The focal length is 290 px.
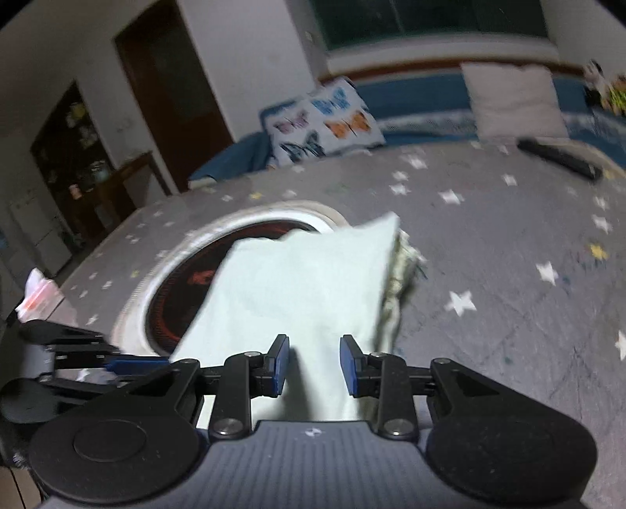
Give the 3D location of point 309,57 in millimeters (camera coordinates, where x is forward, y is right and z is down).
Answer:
(1600, -29, -1455)

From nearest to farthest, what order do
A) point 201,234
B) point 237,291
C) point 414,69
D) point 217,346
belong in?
point 217,346 → point 237,291 → point 201,234 → point 414,69

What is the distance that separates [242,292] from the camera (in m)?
0.218

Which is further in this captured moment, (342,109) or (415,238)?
(342,109)

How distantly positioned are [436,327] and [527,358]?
7.0 cm

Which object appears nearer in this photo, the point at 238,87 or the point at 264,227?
the point at 264,227

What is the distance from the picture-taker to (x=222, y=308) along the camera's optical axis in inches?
8.64

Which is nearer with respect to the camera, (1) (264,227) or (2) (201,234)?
(1) (264,227)

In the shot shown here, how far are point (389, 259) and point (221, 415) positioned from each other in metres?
0.145

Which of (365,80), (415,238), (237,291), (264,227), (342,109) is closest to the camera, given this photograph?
(237,291)

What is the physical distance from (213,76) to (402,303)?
2.286 m

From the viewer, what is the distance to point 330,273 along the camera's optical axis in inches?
7.48

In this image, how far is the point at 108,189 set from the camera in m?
1.945

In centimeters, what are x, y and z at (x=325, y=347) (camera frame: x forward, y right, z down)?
(15.0, 0.6, 4.0)

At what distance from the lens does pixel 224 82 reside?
1.771 meters

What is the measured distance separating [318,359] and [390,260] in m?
0.077

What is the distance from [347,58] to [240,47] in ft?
2.847

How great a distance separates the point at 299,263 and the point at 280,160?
4.738ft

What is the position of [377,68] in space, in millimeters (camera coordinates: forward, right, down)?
(1667, 454, -1434)

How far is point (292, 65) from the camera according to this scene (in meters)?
1.605

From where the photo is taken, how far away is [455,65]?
1.458m

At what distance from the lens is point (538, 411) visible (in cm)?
4.8

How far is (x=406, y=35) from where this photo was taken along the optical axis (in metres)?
1.701
